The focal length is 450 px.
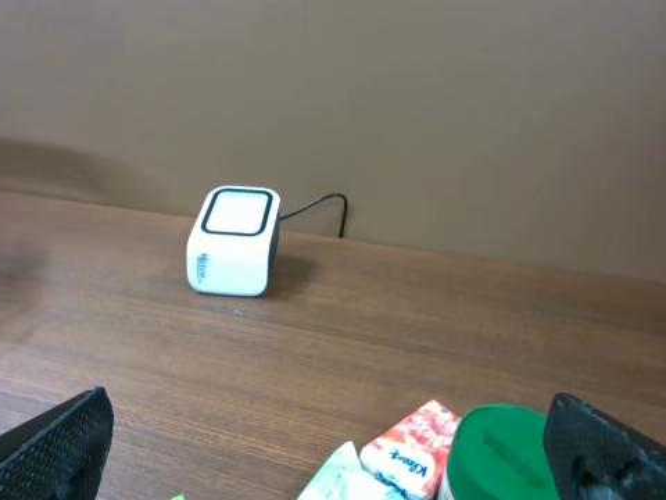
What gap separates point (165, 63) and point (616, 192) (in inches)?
23.68

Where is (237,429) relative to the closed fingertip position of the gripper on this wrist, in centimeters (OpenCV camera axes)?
(-6.8, 9.6, 23.1)

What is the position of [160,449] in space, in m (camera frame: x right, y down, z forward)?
(-0.119, 0.137, 0.306)

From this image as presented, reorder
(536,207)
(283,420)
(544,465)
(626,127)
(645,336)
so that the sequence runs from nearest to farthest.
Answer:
(544,465) < (283,420) < (645,336) < (626,127) < (536,207)

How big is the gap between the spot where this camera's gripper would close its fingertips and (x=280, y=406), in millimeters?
271

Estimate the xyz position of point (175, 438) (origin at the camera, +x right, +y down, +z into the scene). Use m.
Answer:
(-0.111, 0.133, 0.315)

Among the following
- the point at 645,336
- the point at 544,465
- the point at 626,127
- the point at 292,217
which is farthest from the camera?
the point at 292,217

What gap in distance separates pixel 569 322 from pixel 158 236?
520 mm

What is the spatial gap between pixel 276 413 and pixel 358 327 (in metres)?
0.136

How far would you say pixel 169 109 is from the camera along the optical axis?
2.071ft

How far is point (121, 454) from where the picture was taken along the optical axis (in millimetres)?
301

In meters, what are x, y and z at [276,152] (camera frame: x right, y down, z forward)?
(-0.078, -0.135, 0.621)

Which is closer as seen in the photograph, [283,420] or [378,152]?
[283,420]

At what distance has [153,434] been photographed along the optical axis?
318mm

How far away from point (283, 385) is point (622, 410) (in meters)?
0.274

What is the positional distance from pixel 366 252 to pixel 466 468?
41.1 centimetres

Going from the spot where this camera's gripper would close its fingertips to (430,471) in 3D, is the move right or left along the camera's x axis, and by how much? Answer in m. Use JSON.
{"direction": "right", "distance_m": 0.058}

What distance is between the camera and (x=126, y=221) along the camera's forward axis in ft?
2.162

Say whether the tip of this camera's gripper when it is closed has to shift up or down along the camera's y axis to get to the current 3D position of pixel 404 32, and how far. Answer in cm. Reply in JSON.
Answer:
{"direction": "up", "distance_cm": 28.8}

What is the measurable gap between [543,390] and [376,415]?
148mm

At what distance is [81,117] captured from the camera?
667mm

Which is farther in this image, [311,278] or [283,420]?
[311,278]

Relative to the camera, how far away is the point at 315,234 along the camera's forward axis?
657 mm

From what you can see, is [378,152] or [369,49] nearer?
[369,49]

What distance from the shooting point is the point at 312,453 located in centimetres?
31.0

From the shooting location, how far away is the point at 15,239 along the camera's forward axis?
589mm

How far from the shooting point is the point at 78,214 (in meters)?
0.680
